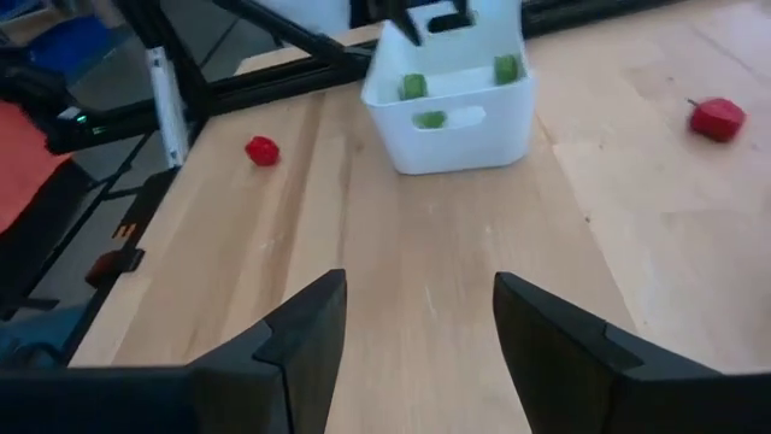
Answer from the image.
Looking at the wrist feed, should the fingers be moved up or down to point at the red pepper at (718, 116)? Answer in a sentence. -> The gripper should go up.
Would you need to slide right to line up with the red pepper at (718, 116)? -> Yep
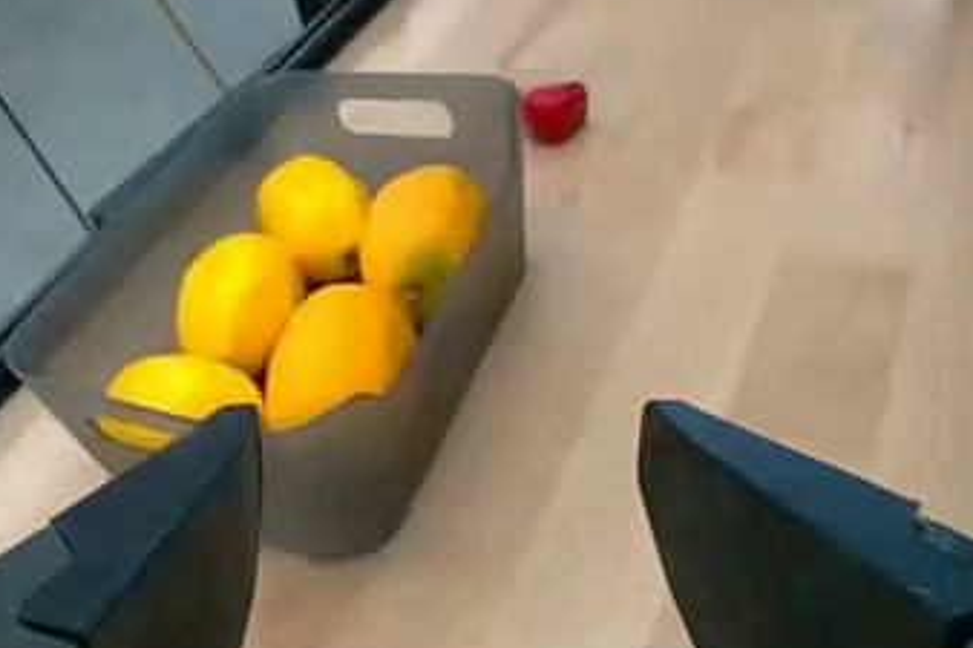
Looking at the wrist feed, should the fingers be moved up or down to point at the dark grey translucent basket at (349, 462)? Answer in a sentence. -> The gripper should go down.
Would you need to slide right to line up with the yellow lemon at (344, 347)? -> Nope
